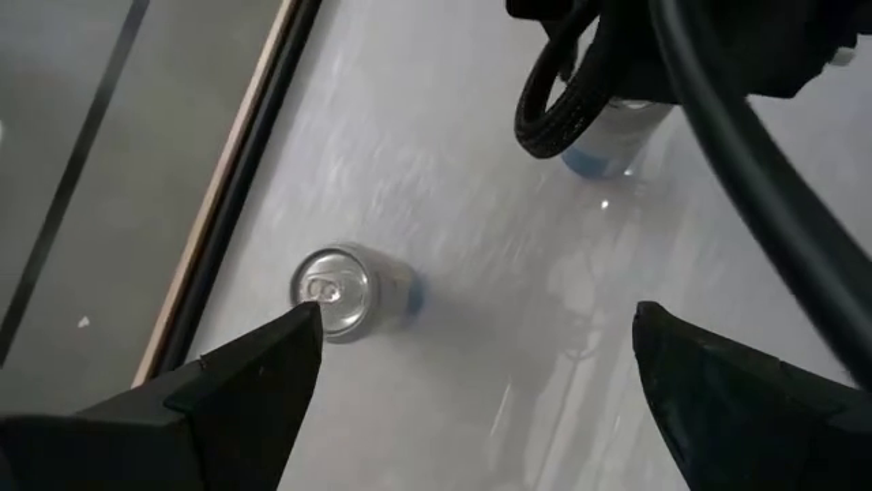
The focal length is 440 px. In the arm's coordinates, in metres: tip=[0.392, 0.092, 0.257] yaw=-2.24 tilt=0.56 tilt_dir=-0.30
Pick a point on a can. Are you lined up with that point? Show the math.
Can: pixel (364, 287)
Spot straight below the gripper: (523, 323)
Error right in the picture ≈ -0.088 m
Error up in the picture ≈ 0.021 m
Picture right, in the arm's axes = (cos(yaw), sin(yaw)) = (cos(-2.24), sin(-2.24)) = (-0.620, -0.784)
Picture up, in the arm's axes = (-sin(yaw), cos(yaw)) = (0.784, -0.620)
Move = error right * picture right + error up * picture up = -0.088 * (-0.620, -0.784) + 0.021 * (0.784, -0.620) = (0.071, 0.056) m
Goal = tip + move = (0.392, 0.092) + (0.071, 0.056) = (0.463, 0.148) m
Length of the move = sqrt(0.071^2 + 0.056^2) = 0.090 m
Lined up (within 0.02 m)? 0.090 >= 0.02, so no
